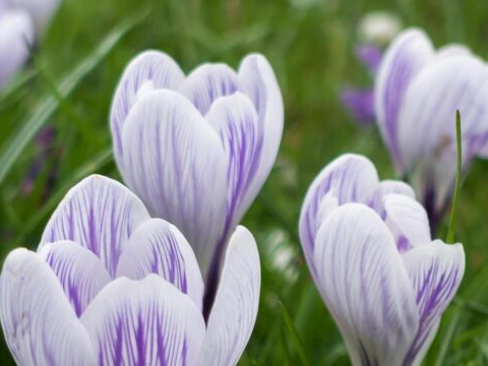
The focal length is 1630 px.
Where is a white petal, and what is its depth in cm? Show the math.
Position in the image: (134, 81)
Edge pixels: (114, 156), (166, 54)
Size in the image = √((166 − 114)² + (156 − 54)²) = 114 px
Actual size ≈ 2.6 cm
Depth = focal length × actual size / size in the image = 1630 × 2.6 / 114 = 37.2 cm
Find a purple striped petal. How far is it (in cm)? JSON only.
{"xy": [59, 358], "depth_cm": 30.4}
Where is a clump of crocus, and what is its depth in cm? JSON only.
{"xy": [127, 348], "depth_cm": 30.8}
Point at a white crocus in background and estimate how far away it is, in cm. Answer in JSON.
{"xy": [434, 108], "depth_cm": 41.2}
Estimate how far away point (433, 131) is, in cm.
41.4
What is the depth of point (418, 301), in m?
0.34
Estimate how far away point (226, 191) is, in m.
0.36
